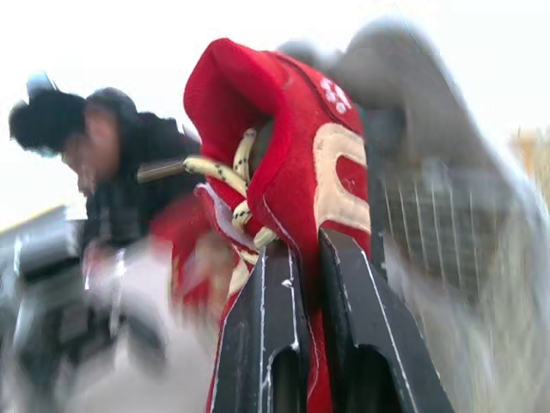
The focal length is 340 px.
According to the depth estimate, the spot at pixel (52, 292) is 24.2 cm from the camera.
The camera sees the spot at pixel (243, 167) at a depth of 10.8 cm.
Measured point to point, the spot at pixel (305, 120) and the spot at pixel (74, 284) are 24.2 cm apart.
